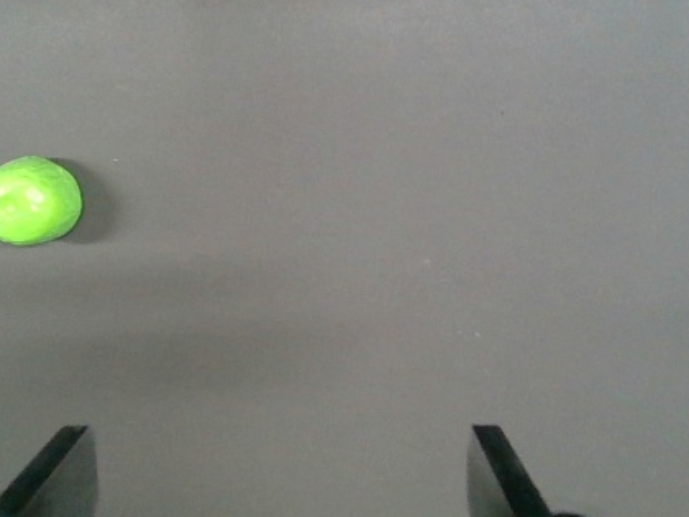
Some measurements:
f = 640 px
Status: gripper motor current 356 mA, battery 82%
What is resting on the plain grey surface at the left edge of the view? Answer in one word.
Apple
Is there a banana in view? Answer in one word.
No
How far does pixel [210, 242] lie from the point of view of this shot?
About 0.570 meters
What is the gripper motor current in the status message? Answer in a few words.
356 mA
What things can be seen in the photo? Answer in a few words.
A green apple, gripper fingers, a grey surface
